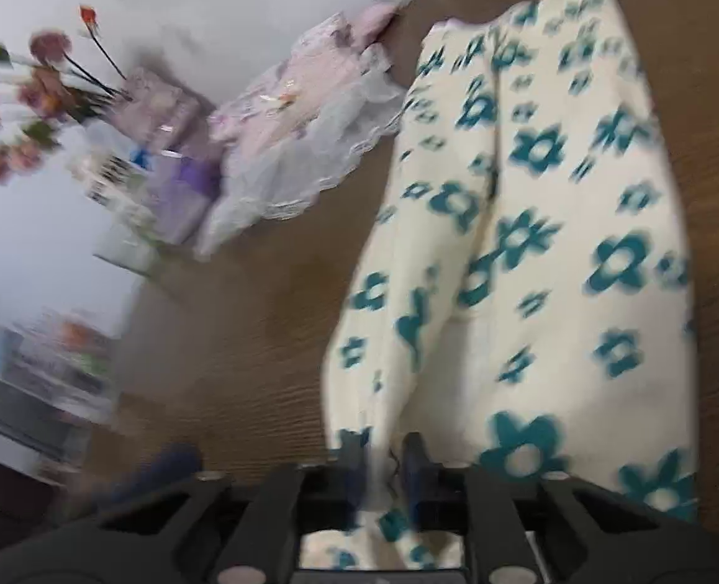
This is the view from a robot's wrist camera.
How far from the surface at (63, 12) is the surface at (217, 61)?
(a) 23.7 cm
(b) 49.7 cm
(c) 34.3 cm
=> (c)
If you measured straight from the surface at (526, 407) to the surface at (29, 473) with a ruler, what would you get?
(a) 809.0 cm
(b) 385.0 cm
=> (b)
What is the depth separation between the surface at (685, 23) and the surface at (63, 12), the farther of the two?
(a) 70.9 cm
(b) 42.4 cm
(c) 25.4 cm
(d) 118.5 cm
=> (b)
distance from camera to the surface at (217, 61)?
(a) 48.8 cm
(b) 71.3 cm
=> (b)
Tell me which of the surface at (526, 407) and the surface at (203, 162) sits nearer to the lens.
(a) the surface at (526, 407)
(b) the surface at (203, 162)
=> (a)
